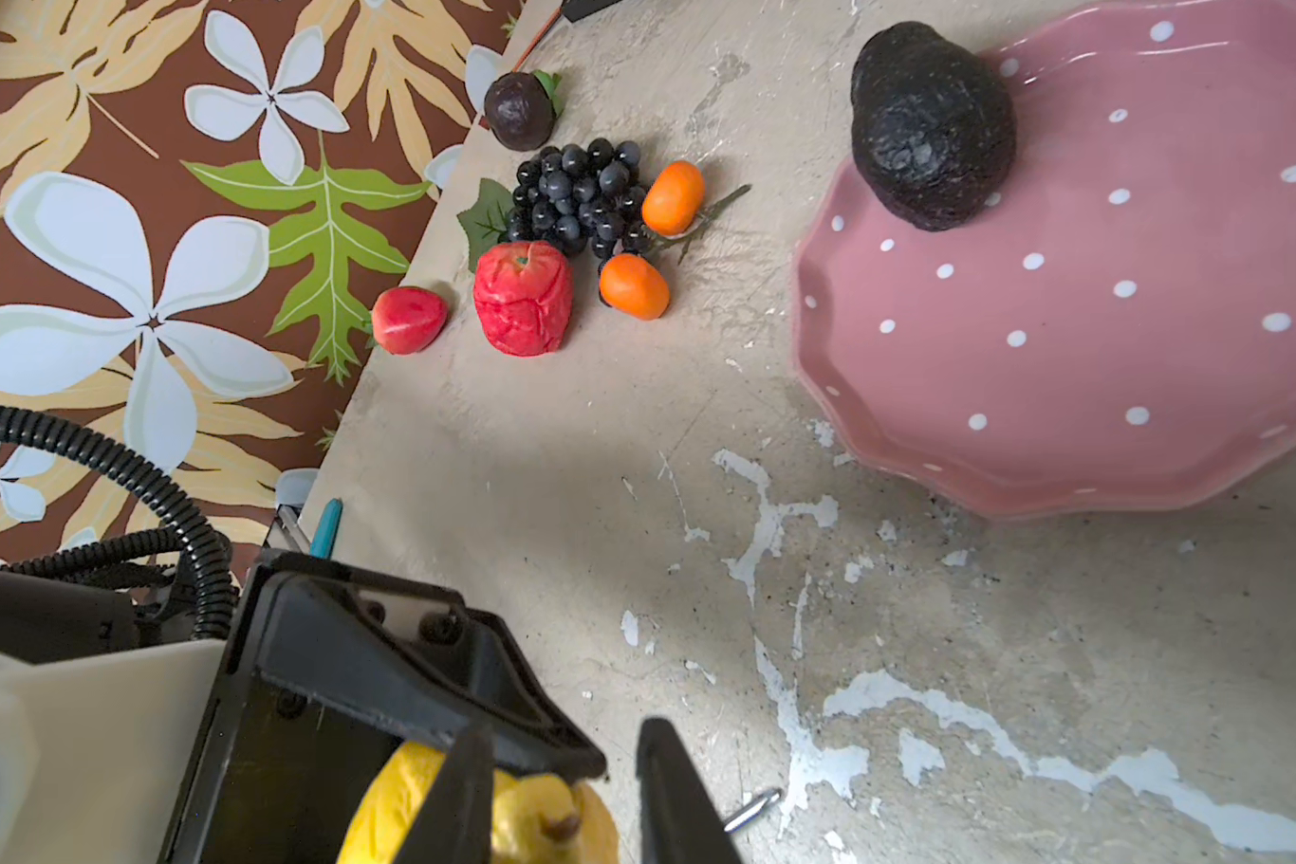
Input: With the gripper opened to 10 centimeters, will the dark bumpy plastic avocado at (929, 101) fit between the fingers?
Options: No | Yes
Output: Yes
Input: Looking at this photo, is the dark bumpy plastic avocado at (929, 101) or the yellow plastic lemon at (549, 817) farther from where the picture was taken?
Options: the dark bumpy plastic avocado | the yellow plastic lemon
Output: the dark bumpy plastic avocado
